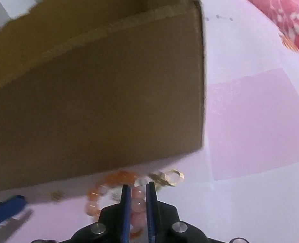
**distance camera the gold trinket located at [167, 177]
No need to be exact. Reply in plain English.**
That's 142 mm.

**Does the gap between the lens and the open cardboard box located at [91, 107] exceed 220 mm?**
nope

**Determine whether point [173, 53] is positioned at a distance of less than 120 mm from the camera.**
yep

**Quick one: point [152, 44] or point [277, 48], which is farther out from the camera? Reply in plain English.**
I'd go with point [277, 48].

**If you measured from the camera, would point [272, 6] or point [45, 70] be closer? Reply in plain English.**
Looks like point [45, 70].

